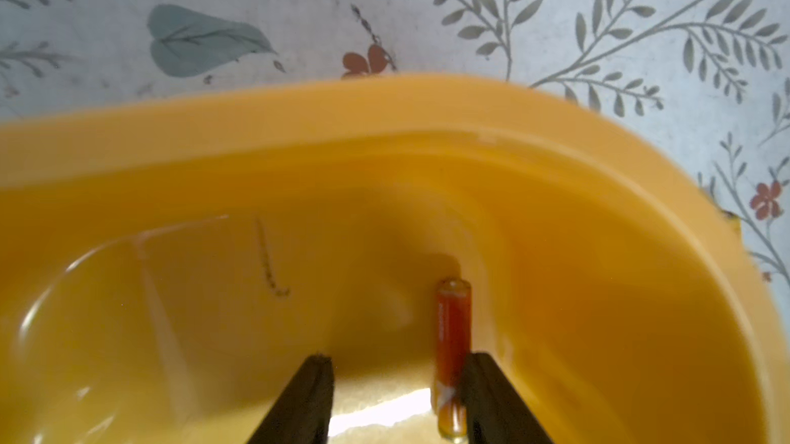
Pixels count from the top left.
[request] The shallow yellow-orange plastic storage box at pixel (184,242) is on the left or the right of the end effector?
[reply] left
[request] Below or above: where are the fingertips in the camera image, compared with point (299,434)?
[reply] above
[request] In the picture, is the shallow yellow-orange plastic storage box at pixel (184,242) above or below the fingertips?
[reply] above
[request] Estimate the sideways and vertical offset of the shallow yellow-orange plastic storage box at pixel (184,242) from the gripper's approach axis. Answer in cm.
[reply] 5.6 cm to the left, 3.6 cm up
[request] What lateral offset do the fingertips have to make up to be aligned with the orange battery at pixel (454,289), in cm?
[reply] 1.2 cm to the right
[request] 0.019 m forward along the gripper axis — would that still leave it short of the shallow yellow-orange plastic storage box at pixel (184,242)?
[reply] no
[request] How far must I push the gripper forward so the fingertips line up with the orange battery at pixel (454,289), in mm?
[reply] 5 mm
